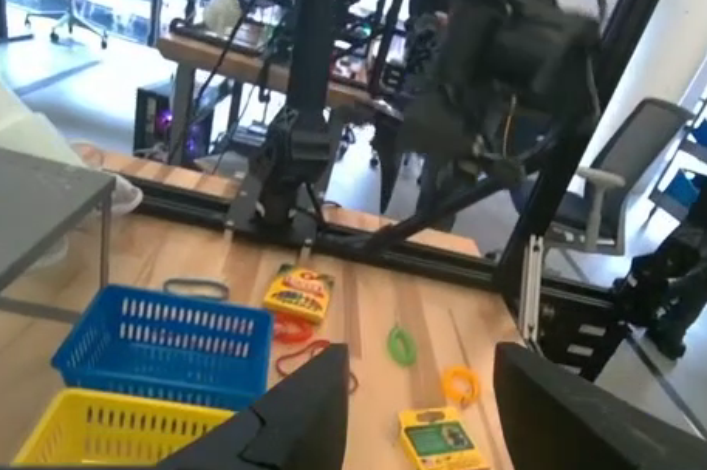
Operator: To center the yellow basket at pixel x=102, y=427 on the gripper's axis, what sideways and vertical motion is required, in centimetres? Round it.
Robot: Left: 21 centimetres, then down: 16 centimetres
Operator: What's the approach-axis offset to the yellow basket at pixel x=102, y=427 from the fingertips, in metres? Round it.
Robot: 0.19 metres
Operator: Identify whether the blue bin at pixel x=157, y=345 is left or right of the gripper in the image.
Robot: Left
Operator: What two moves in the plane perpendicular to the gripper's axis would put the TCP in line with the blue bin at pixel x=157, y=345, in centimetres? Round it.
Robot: Left: 22 centimetres, then down: 17 centimetres
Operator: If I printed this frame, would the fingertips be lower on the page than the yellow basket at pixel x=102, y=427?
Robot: No
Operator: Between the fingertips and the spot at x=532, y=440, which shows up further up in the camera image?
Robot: The fingertips
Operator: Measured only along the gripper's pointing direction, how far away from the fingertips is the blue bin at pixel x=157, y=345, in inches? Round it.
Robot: 13 inches
